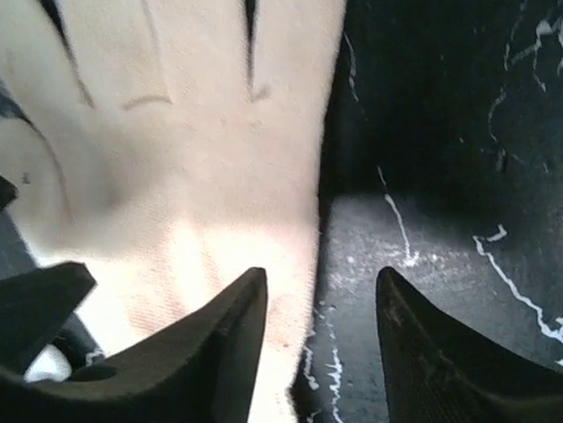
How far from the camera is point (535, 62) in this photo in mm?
143

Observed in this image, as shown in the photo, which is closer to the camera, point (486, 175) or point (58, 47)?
point (486, 175)

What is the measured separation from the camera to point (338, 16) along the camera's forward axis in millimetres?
152

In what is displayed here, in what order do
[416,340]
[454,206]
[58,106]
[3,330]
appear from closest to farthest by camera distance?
[416,340]
[3,330]
[454,206]
[58,106]

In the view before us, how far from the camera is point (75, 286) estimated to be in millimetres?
151

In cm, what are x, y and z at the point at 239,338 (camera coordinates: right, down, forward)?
(-0.8, 2.5, 10.5)

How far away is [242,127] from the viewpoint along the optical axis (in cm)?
16.9

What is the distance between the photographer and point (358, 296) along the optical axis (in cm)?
18.5

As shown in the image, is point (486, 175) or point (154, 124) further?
point (154, 124)

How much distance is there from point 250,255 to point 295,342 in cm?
3.5

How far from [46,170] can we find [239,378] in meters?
0.129

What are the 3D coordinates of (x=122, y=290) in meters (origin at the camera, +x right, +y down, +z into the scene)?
(-0.060, 0.030, 0.204)

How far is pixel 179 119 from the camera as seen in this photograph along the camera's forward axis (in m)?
0.175

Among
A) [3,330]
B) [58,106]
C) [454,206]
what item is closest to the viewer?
[3,330]

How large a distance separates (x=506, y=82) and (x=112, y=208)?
0.452ft

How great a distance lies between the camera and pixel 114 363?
82 mm

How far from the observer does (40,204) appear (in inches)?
7.92

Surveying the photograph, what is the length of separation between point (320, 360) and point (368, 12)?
12.5cm

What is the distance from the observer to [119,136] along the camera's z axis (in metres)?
0.184

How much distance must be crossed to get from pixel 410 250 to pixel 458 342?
0.288 ft

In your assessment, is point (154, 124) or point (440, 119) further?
point (154, 124)

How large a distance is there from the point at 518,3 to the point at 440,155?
48 millimetres

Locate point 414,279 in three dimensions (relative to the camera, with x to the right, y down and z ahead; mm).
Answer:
(46, 23, 177)
